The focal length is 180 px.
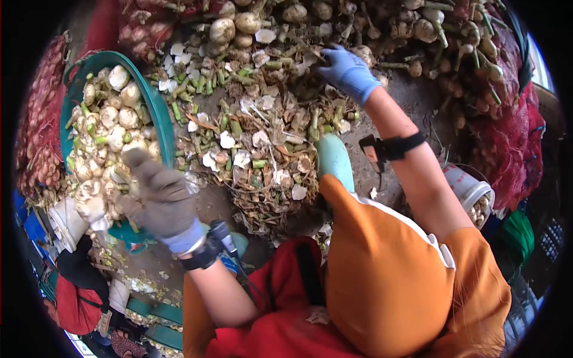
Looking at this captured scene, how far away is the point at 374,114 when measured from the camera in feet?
0.851

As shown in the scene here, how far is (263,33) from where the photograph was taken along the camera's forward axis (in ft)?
0.990

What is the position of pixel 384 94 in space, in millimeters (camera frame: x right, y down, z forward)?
(153, -142, 251)

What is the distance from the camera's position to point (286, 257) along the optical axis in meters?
0.399

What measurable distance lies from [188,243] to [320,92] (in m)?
0.403

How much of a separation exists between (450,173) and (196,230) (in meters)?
0.651

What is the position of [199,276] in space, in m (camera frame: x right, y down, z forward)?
(-0.155, 0.162, 0.250)

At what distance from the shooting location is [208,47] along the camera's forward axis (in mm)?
290

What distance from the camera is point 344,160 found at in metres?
0.452

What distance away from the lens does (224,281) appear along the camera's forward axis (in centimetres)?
25.6

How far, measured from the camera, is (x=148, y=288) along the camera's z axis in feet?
2.508

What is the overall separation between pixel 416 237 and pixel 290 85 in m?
0.374

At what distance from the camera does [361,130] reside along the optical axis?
0.452 metres

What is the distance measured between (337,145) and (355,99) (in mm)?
173

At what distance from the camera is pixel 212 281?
250mm

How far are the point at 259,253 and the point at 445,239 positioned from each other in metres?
0.600

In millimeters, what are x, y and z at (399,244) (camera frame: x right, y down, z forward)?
(104, 61, 147)
